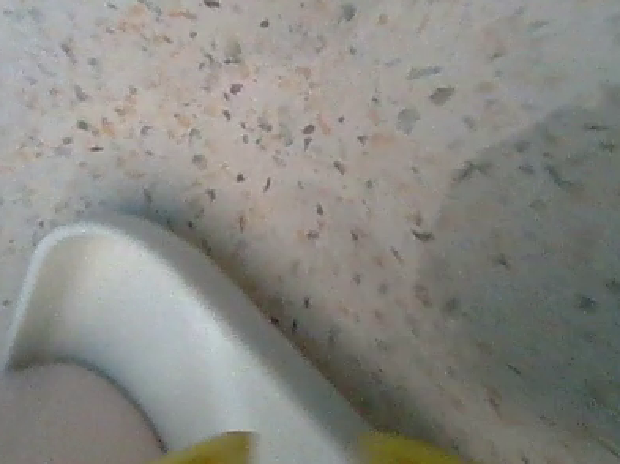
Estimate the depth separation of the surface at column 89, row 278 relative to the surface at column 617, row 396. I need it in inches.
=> approx. 2.2 inches
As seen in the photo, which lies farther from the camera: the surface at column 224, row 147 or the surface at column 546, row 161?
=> the surface at column 224, row 147
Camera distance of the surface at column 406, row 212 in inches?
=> approx. 3.8 inches
